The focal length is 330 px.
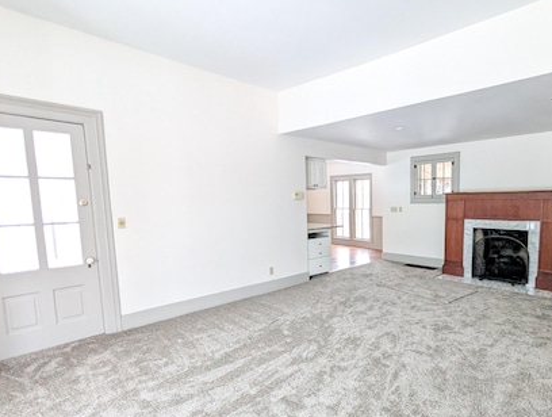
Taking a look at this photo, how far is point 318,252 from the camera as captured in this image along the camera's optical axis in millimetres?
5686

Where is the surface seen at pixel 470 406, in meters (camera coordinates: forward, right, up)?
(1.90, 1.28, -1.31)

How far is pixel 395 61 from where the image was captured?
11.1 ft

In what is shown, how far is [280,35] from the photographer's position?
10.5 feet

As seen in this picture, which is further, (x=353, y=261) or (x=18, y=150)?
(x=353, y=261)

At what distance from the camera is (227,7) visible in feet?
9.26

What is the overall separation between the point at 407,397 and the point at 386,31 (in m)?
3.03

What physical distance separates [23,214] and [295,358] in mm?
2685

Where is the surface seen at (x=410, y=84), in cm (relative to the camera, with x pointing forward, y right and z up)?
(324, 140, 124)

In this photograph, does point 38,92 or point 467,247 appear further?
point 467,247

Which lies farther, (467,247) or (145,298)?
(467,247)

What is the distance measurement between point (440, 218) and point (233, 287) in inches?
161

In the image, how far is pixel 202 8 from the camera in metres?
2.89

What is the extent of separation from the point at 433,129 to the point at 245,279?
342 cm

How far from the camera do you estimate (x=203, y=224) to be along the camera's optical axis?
4290 mm

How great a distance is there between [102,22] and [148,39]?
39cm

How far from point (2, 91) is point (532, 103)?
193 inches

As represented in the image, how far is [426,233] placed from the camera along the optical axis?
618 cm

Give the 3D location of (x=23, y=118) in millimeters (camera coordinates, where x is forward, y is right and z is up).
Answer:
(3378, -2096, 749)

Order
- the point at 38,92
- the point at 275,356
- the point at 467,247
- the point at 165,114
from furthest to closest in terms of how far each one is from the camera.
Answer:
the point at 467,247 → the point at 165,114 → the point at 38,92 → the point at 275,356

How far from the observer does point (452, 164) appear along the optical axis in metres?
5.74

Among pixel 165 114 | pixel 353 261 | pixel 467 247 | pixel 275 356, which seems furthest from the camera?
pixel 353 261

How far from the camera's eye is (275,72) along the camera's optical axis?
4139mm
